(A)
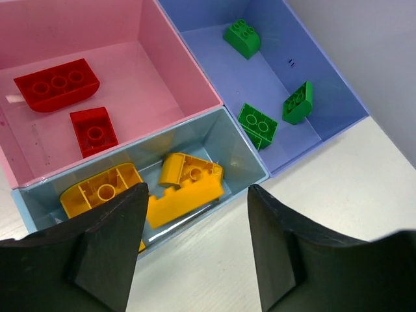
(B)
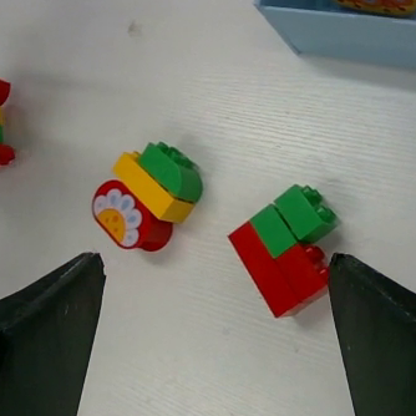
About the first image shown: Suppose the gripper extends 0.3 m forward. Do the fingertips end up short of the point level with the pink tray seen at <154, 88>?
No.
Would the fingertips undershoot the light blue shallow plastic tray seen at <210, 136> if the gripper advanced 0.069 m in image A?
Yes.
